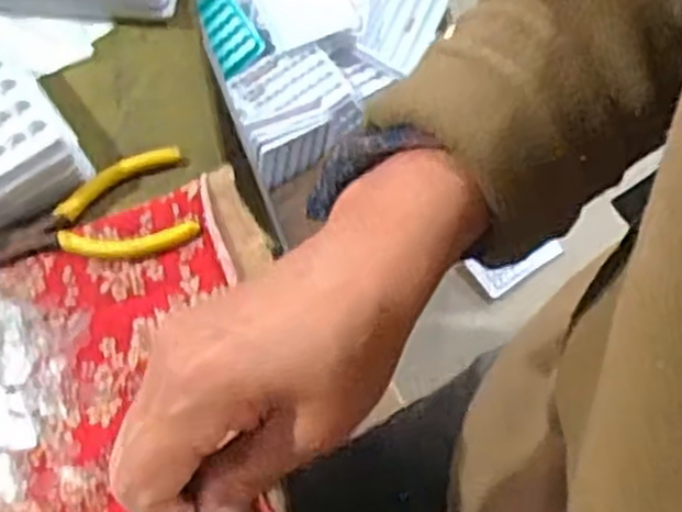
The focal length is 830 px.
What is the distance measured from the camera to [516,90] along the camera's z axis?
11.74 inches

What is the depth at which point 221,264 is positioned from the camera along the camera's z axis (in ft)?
1.378

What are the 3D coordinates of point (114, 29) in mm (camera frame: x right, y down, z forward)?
(-126, -126, 507)

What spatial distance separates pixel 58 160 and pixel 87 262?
5.2 cm

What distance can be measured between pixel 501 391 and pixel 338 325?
228 millimetres

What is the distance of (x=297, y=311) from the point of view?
27.4cm

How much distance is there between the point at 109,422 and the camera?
393 millimetres

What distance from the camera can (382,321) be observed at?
10.97 inches

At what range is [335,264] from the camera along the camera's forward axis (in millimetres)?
285

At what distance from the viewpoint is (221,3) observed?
959 millimetres

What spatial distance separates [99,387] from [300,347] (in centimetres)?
17.0

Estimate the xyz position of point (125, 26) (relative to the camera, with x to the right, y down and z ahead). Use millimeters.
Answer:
(-119, -126, 504)

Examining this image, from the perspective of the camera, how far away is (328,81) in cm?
93.7

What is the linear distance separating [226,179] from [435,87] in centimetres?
16.4

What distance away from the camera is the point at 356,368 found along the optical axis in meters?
0.274

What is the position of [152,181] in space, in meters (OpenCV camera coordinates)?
(-0.098, -0.037, 0.463)
